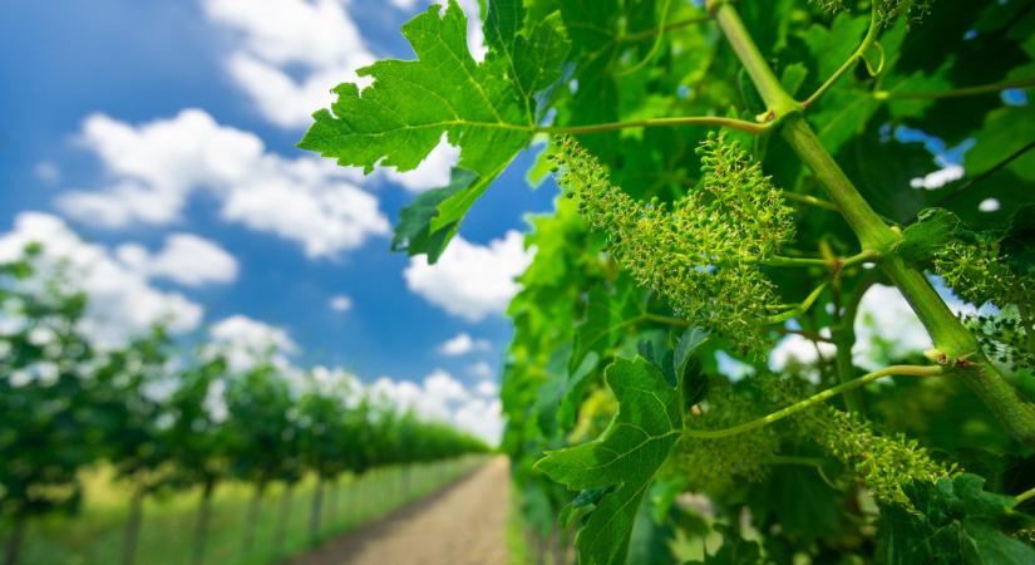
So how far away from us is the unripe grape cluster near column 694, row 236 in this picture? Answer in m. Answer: Close to 0.235 metres.
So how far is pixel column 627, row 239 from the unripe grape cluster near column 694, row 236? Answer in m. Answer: roughly 0.024 metres
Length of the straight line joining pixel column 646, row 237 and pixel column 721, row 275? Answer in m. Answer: Roughly 0.030 metres.
